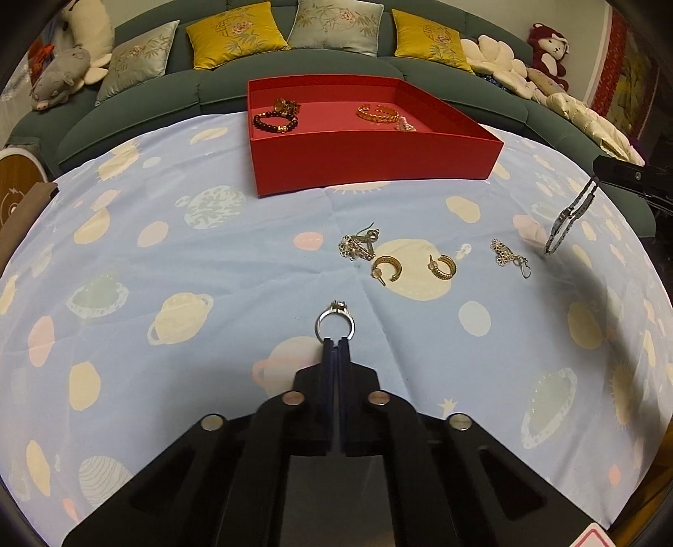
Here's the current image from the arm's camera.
| pixel (472, 141) depth from viewpoint | 7.4 inches |
| camera-to-pixel (285, 98) distance | 12.1 inches |
| distant one of pixel (490, 449), pixel (244, 121) | pixel (244, 121) |
